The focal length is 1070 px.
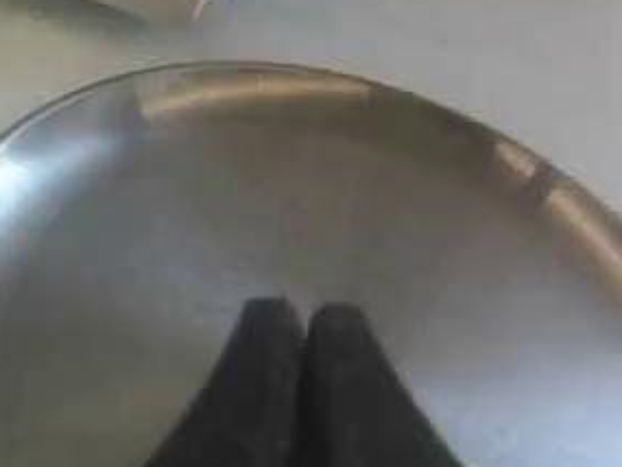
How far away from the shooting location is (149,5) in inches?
15.46

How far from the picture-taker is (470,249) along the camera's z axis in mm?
373

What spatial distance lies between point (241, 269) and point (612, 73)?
0.843 feet

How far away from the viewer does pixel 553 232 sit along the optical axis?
39.0 centimetres

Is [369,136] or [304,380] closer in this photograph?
[304,380]

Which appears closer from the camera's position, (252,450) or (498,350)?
(252,450)

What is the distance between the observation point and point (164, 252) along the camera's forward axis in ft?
1.098

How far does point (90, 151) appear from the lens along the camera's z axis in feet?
1.150

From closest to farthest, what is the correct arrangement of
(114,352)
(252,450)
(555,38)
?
(252,450) → (114,352) → (555,38)

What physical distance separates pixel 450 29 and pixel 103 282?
0.811 ft

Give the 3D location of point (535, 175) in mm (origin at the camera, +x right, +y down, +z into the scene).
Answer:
(83, -21, 397)

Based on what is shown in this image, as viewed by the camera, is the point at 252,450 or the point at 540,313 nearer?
the point at 252,450

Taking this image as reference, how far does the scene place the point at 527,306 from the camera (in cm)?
36.2

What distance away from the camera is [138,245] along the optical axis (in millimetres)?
334

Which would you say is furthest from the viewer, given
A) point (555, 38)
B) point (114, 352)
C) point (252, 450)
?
point (555, 38)

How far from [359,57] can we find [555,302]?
14.9cm

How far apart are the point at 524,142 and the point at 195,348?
19.6 cm

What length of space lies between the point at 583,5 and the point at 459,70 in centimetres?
12.3

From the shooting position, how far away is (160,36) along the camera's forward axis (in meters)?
0.429

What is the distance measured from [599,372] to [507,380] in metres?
0.033

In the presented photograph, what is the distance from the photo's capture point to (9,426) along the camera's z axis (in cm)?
27.8

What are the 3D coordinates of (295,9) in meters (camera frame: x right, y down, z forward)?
(-0.007, -0.100, 0.475)

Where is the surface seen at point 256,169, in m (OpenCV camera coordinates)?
(-0.019, -0.022, 0.370)
